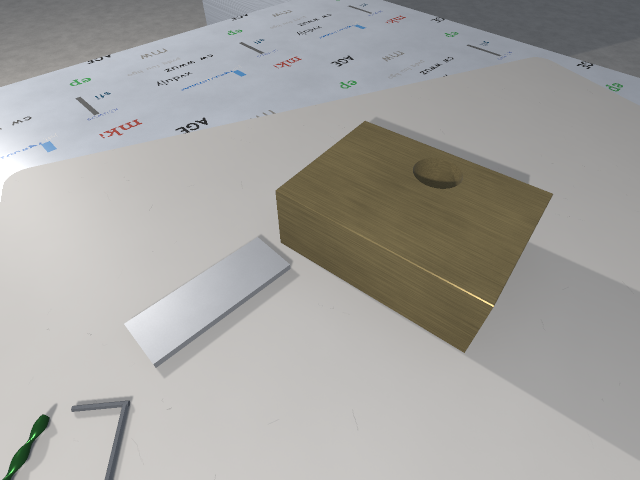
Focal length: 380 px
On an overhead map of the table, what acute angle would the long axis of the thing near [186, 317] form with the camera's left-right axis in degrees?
45
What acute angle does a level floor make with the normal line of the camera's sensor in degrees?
48
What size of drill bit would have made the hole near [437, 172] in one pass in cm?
3.2
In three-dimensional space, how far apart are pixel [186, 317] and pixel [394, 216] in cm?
13.6
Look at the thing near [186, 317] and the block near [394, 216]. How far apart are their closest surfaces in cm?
1.1
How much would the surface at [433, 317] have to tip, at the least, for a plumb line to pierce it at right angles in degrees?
90
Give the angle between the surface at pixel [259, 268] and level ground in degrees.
0
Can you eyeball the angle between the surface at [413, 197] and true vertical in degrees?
90
